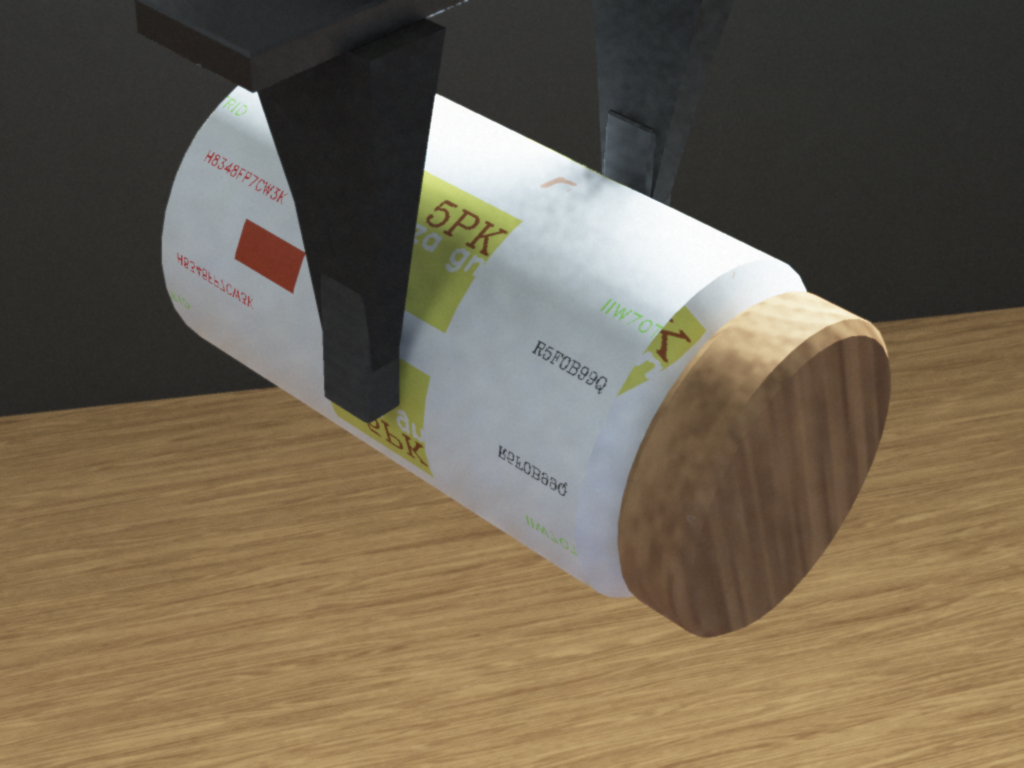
Question: How far off is point x=369, y=454 from whoever took this picture?
Answer: 103.5 inches

Question: Judging by depth only, is point x=865, y=407 nearer to the viewer than point x=781, y=699? Write 1 for yes and 0 for no.
Answer: 1

Question: Which one is less deep in the scene, point x=289, y=20 or the jar located at x=564, y=362?
Answer: point x=289, y=20

Question: Range to point x=780, y=578?
Answer: 12.2 inches

Question: Now find how far point x=781, y=699 is from the jar located at x=564, y=362.
Answer: 72.9 inches

